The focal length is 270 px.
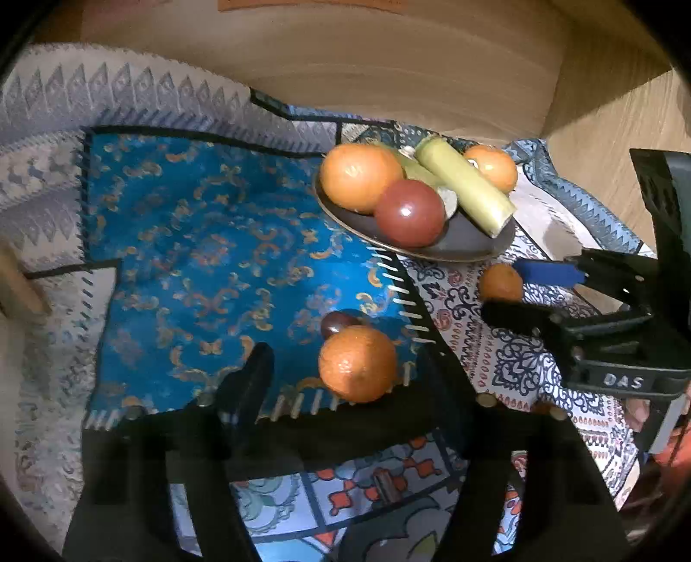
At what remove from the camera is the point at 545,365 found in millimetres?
135

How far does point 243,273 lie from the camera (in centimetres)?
17.5

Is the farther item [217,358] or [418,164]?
[418,164]

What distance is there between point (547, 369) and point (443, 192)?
0.507 feet

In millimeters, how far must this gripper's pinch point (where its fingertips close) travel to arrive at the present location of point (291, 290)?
59

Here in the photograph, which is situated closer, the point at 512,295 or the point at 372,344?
the point at 372,344

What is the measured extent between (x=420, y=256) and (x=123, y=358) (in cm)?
20.8

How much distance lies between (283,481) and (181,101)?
23.6 cm

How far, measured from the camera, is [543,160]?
1.108 ft

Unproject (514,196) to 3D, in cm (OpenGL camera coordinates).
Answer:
(22.9, 11.2, -29.5)

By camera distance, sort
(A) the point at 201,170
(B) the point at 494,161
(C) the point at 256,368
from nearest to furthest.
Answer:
(C) the point at 256,368, (A) the point at 201,170, (B) the point at 494,161

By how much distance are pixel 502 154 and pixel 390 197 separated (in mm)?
153

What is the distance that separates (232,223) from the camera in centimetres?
19.8

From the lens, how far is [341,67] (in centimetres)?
23.4

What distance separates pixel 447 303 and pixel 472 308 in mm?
20

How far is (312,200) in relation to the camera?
0.761ft

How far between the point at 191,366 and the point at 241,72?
288 millimetres

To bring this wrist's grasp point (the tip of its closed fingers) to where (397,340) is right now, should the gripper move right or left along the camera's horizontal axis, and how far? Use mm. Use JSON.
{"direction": "right", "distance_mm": 32}

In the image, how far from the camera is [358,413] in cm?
12.0

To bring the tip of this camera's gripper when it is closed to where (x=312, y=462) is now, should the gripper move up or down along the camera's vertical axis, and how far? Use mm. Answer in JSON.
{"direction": "down", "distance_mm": 48}

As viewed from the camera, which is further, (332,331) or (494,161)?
(494,161)

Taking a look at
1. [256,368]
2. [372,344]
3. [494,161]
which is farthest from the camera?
[494,161]

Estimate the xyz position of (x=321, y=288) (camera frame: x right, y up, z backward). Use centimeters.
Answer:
(-1.5, -0.6, -17.2)

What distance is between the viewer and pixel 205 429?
0.058m

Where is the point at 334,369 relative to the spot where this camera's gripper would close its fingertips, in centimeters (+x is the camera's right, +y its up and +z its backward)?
(-0.4, -0.3, 2.3)

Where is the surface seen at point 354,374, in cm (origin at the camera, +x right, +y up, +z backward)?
(0.4, -4.0, -10.7)

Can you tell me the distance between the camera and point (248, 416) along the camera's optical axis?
76 millimetres
